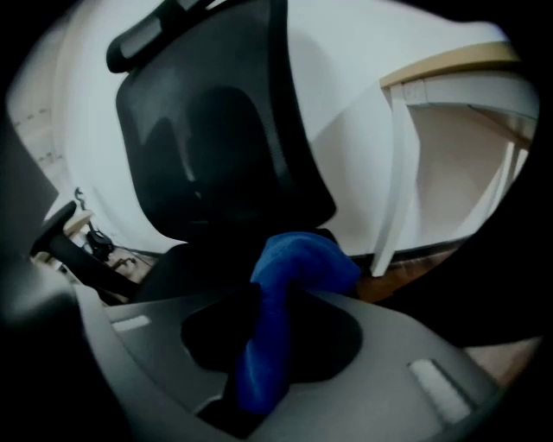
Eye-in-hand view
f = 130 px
the blue cloth at <281, 324> depth from viewpoint: 8.3 cm
depth of the point at <287, 277>: 9.6 cm
real distance the blue cloth at <281, 324> to the point at <287, 277>: 3.7 cm
